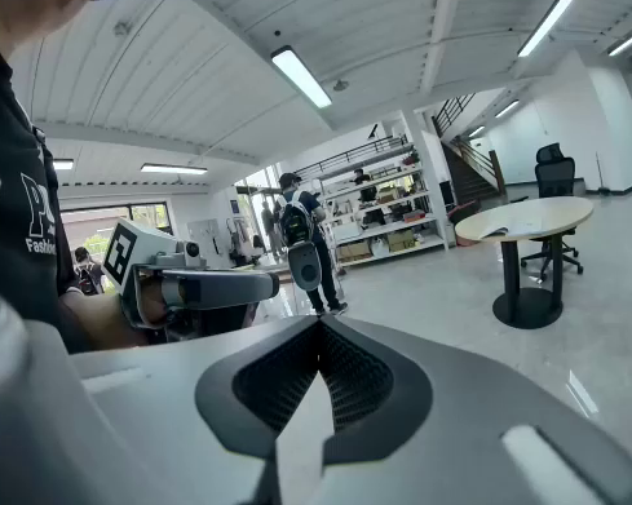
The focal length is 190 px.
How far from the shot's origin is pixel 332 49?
58.54 inches

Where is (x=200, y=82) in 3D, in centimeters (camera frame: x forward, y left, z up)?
(146.8, 128.6, 179.3)

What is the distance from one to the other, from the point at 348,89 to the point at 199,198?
452.1cm

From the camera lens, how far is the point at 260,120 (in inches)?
106.02

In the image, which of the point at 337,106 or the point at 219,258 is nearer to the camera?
the point at 337,106

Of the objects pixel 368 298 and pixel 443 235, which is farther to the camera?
pixel 443 235

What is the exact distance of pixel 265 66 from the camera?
1.376 m

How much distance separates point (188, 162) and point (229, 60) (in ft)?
8.420

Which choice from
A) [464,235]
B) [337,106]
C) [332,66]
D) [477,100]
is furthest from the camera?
[477,100]

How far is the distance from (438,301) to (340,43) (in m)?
2.958

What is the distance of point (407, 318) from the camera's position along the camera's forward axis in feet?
5.665

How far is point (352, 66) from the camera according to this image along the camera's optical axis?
183.0cm

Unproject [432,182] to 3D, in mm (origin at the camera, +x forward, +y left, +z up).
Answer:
(2897, -2003, 1155)

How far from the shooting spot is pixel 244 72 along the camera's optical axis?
5.105ft

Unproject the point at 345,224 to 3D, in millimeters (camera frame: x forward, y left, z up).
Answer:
(3338, -517, 489)

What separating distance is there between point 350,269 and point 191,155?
3524 mm

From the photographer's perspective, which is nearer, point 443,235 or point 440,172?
point 443,235

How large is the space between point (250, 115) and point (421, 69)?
281.1 cm

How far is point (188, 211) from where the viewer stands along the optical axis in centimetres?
446.2

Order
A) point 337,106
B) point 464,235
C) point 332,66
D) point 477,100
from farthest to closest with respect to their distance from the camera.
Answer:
point 477,100 → point 337,106 → point 332,66 → point 464,235

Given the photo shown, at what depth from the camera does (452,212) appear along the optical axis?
8.644ft

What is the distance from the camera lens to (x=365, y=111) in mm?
3116

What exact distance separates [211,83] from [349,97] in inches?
85.45
